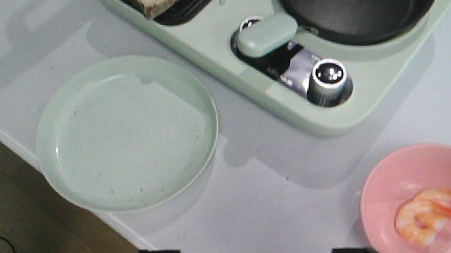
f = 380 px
**Question:** Please tell me the depth of the green plate at (x=127, y=136) as seen from the camera. (in mm)
**Answer:** 416 millimetres

**Question:** Would you mind estimating how wide the green plate at (x=127, y=136) is? (in mm)
**Answer:** 184 millimetres

